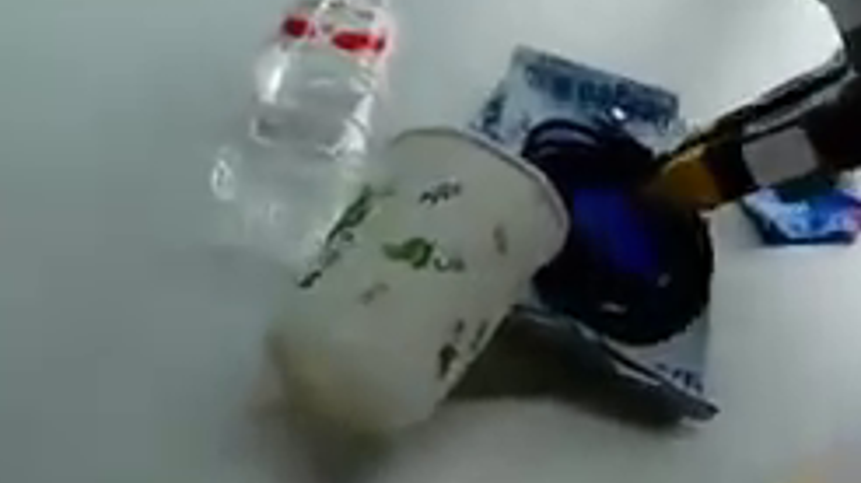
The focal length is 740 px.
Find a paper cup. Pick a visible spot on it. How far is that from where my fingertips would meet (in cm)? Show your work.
Where the fingertips would meet: pixel (443, 466), depth: about 12.4 cm
Paper cup: pixel (453, 225), depth: about 20.9 cm
Ahead = object depth - fingertip depth = 20.9 - 12.4 = 8.5 cm
Right of the fingertips: about 0.1 cm
Down from the fingertips: about -3.8 cm
Straight-line distance = sqrt(ahead^2 + right^2 + down^2) = sqrt(8.5^2 + 0.1^2 + (-3.8)^2) = 9.3 cm
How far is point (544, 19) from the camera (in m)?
0.509
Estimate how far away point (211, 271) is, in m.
0.252
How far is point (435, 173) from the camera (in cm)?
21.9
